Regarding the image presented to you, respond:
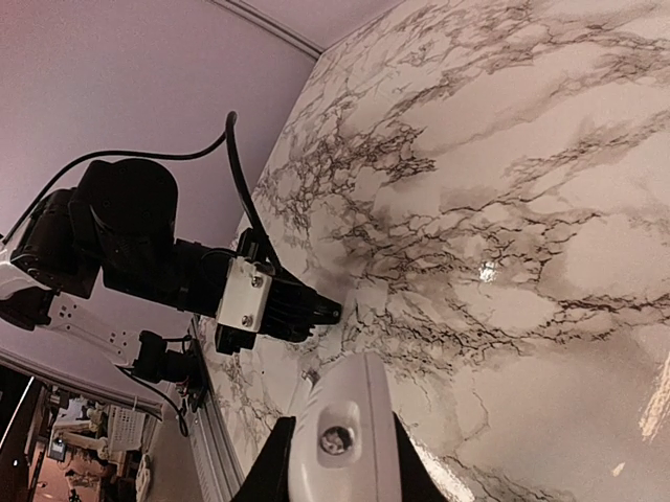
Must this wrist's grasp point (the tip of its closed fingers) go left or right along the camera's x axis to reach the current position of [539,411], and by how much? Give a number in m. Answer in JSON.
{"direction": "right", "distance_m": 0.104}

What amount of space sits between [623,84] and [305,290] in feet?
0.79

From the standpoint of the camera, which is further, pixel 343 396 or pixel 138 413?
pixel 138 413

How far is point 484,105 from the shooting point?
0.26 meters

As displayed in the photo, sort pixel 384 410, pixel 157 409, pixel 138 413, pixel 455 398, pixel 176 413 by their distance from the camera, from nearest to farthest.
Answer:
1. pixel 384 410
2. pixel 455 398
3. pixel 176 413
4. pixel 157 409
5. pixel 138 413

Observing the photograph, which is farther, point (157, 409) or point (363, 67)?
point (157, 409)

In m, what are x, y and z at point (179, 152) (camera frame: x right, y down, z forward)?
(-0.335, -0.220, 0.757)

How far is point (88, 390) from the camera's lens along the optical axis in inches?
29.00

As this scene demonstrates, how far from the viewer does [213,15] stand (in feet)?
2.39

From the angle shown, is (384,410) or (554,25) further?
(554,25)

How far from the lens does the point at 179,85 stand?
0.73 m

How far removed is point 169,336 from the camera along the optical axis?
2.732ft

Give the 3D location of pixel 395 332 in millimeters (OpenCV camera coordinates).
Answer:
(51, 62, 260)

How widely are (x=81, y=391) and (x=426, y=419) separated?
906 millimetres

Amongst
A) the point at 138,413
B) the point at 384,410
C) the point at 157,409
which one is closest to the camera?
the point at 384,410

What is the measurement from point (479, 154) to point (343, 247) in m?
0.17

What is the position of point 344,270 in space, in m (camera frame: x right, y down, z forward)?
(0.018, 0.021, 0.349)

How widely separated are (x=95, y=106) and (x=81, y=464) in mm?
3771

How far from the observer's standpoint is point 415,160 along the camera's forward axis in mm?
316

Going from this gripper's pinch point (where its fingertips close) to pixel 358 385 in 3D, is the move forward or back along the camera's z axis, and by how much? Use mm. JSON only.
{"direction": "back", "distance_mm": 29}

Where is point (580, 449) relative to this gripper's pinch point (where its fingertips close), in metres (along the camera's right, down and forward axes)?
(0.114, 0.041, 0.026)

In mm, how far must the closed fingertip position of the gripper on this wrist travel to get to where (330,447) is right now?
42

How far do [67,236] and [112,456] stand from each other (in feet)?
4.58

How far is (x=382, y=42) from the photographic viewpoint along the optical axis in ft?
1.60

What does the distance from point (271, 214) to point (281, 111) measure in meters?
0.37

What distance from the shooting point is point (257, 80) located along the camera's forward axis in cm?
80.5

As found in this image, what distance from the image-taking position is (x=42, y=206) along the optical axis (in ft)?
0.78
